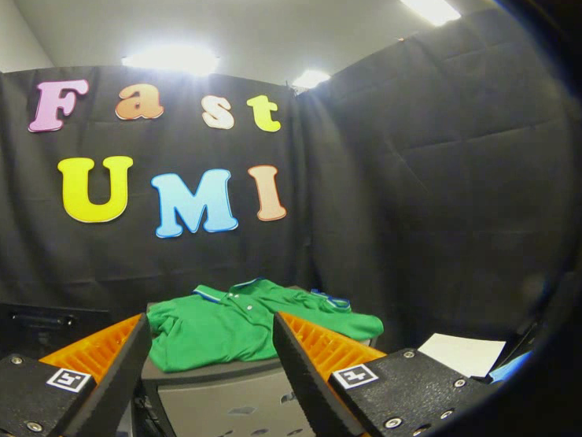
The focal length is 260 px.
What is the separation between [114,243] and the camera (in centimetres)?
83.8

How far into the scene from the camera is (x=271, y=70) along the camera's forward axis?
2319mm

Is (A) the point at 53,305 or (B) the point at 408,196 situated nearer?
(A) the point at 53,305

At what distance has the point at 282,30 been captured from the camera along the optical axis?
1.748 meters

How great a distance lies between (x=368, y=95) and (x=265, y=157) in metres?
0.668

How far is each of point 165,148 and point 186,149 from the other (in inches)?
3.71

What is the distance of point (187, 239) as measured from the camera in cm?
100.7

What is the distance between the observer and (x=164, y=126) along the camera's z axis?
1.002 meters

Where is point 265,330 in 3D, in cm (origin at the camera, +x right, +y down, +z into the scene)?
(-3.1, 21.5, 39.6)

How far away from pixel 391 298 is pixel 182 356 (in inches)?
38.53

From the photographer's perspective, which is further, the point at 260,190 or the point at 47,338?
the point at 260,190

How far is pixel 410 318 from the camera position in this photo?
0.972m

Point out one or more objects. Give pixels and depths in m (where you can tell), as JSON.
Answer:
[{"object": "pale grey box-shaped machine", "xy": [233, 408]}, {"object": "black cloth wall", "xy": [413, 190], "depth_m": 1.006}, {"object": "green polo shirt", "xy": [240, 330], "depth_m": 0.397}]

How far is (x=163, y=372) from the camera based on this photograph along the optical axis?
0.265 m

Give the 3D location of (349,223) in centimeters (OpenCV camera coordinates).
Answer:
(28.2, 2.7, 120.6)

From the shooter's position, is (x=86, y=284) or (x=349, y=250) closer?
(x=86, y=284)

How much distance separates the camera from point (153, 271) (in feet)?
3.000

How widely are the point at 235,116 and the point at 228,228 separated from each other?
0.672 m
